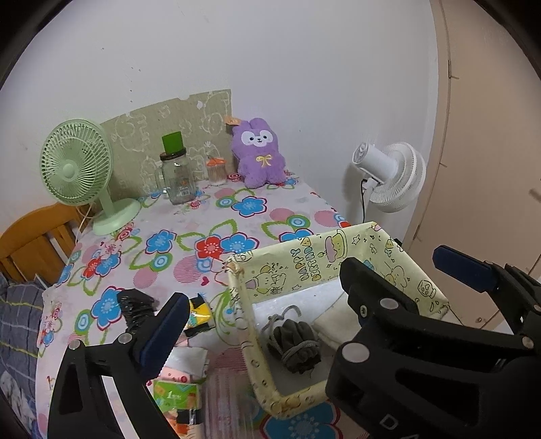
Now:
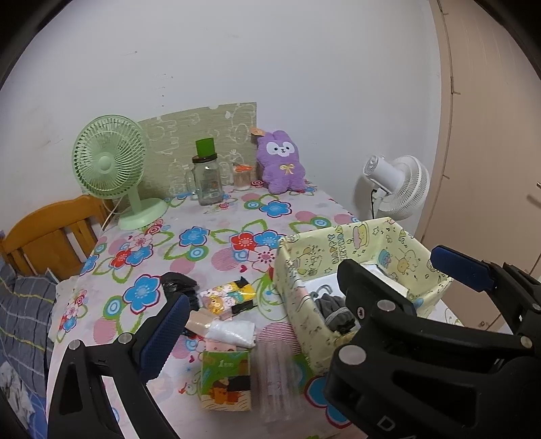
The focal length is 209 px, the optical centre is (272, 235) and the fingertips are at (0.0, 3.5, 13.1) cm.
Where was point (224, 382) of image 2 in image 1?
[173, 413]
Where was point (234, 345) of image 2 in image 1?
[187, 374]
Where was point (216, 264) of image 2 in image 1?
[178, 275]
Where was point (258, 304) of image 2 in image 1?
[216, 325]
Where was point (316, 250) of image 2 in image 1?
[278, 267]
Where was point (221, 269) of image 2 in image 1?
[182, 282]
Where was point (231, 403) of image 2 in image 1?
[181, 435]
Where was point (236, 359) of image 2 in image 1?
[184, 391]
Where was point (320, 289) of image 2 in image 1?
[285, 311]
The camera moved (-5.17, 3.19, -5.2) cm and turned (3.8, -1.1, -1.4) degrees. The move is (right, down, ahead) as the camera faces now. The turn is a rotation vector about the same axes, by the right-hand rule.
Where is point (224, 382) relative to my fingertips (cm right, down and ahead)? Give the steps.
Same point in image 1: (173, 413)
Lens distortion: too large to triangulate
Estimated depth: about 17.5 cm
Right of the camera: about -5.1 cm
Down from the camera: about 15.4 cm
Offset = (right, down, depth) - fingertips = (-5.1, 15.4, 17.5) - (0.0, 3.5, 13.1) = (-5.1, 11.9, 4.4) cm
Between the fingers? no
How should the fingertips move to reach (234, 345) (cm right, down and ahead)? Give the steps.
Same point in image 1: (187, 374)
Lens distortion: too large to triangulate
Estimated depth: about 23.0 cm
Right of the camera: about -4.7 cm
Down from the camera: about 13.7 cm
Offset = (right, down, depth) - fingertips = (-4.7, 13.7, 23.0) - (0.0, 3.5, 13.1) = (-4.7, 10.2, 9.9) cm
Between the fingers? no
